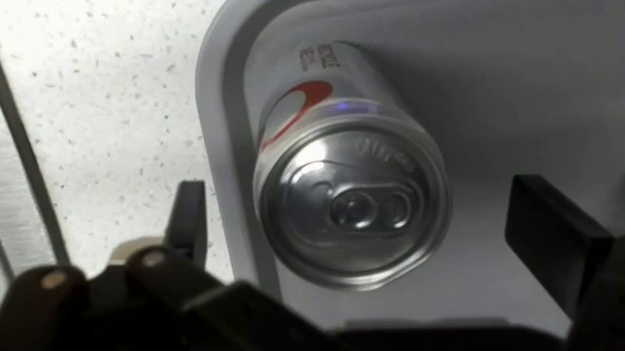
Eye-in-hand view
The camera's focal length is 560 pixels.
Input: Tell me whether pixel 328,16 is closer to the camera than the silver coke can at 354,198. (yes/no)
Output: No.
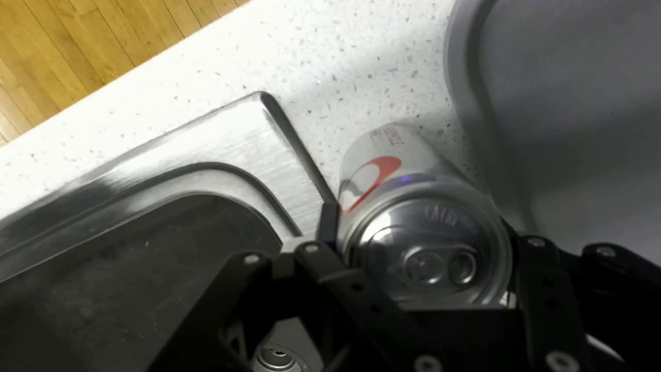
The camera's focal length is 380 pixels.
Input: Tell me whether the silver coke can at 413,222 is closer to the camera than the gray tray at 568,98. (yes/no)
Output: Yes.
